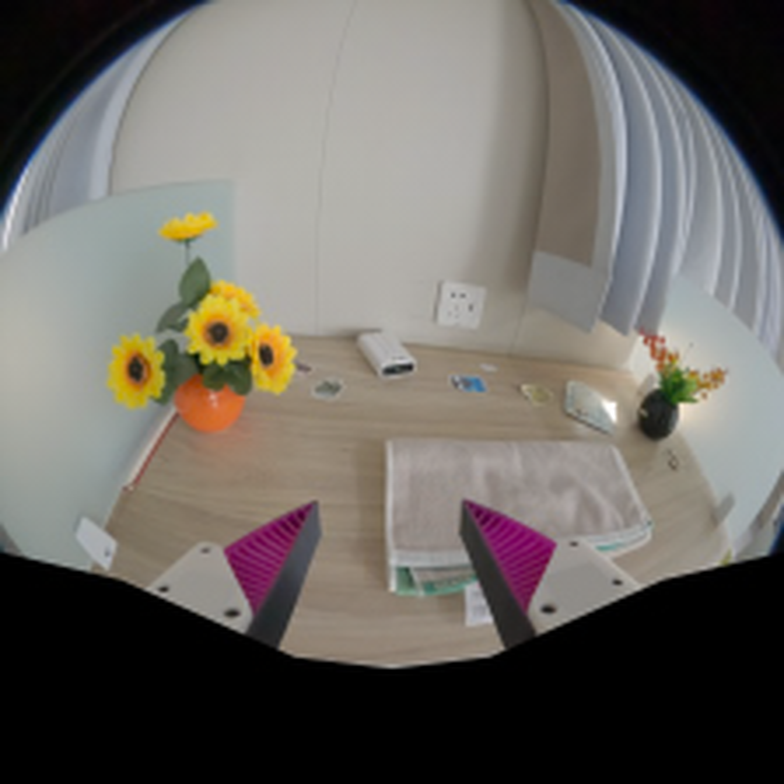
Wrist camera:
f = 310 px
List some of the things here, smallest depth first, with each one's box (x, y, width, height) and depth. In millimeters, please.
yellow sunflower: [158, 214, 59, 28]; 207 mm
yellow sunflower: [186, 294, 62, 70]; 245 mm
yellow sunflower: [210, 280, 49, 38]; 294 mm
yellow sunflower: [248, 326, 50, 70]; 296 mm
orange vase: [175, 374, 70, 56]; 308 mm
folded beige towel: [385, 438, 266, 129]; 324 mm
sticker: [312, 378, 31, 21]; 467 mm
sticker: [522, 385, 31, 21]; 520 mm
white power bank: [357, 332, 59, 46]; 525 mm
sticker: [452, 374, 34, 18]; 526 mm
white wall socket: [438, 280, 48, 49]; 568 mm

